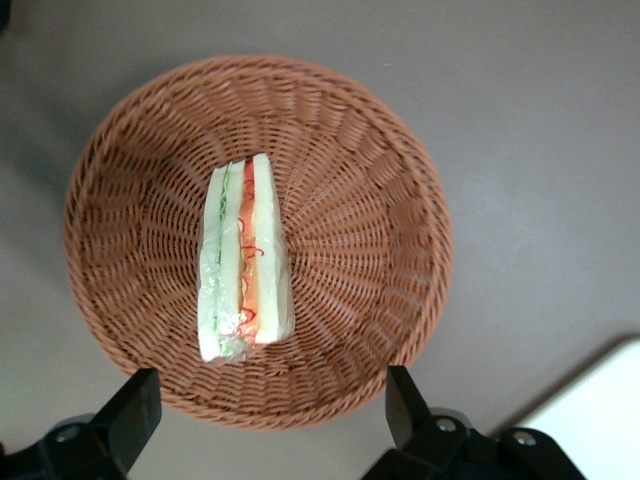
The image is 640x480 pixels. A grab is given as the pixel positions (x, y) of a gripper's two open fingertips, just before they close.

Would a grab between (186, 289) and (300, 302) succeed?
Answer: Yes

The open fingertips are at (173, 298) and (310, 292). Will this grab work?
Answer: Yes

